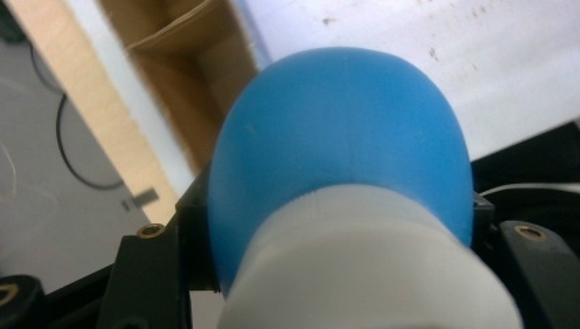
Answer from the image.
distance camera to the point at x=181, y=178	45.7 centimeters
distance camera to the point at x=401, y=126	7.6 centimeters
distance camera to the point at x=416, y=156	7.5 centimeters
